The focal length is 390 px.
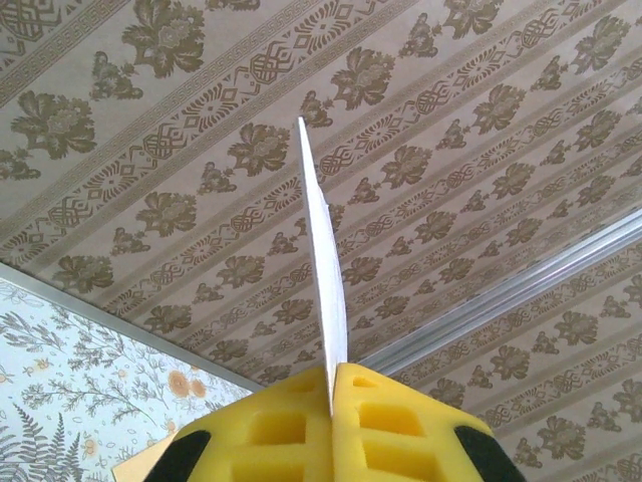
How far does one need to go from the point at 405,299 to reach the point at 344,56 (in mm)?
470

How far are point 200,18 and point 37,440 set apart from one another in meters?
0.408

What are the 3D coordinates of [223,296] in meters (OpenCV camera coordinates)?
(-0.153, 0.083, 0.589)

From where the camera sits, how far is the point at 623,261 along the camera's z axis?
0.739 metres

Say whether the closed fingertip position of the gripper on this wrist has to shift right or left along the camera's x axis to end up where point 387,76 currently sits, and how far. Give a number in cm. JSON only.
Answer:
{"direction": "right", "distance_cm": 6.8}

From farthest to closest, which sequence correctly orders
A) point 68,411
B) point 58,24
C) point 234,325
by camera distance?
1. point 234,325
2. point 68,411
3. point 58,24

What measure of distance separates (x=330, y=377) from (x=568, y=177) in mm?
693

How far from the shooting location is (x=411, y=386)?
81.8cm

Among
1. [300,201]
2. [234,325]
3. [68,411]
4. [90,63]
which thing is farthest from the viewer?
[234,325]

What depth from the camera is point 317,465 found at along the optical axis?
0.057 metres

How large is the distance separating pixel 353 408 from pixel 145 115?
1.288 feet

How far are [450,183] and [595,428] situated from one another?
470 mm

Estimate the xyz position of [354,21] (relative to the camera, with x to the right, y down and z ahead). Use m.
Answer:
(0.029, -0.215, 0.379)

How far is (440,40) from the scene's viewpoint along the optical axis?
16.36 inches

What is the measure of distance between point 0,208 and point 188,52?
25.5 centimetres

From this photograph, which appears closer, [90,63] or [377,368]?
[90,63]

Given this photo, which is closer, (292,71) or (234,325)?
(292,71)

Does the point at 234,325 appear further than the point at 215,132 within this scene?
Yes

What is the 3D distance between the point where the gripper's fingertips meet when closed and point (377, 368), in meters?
0.800

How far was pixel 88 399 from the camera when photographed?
420mm

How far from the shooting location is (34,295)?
438 mm

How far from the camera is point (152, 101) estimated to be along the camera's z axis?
376 millimetres

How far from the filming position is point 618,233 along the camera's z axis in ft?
2.477

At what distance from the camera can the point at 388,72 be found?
42.5 centimetres

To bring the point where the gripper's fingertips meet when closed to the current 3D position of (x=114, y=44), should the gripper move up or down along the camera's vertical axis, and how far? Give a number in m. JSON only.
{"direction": "up", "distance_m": 0.205}

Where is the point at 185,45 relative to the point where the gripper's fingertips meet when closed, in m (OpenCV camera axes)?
(-0.129, -0.213, 0.259)

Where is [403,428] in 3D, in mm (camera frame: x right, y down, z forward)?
(15, 34, 71)
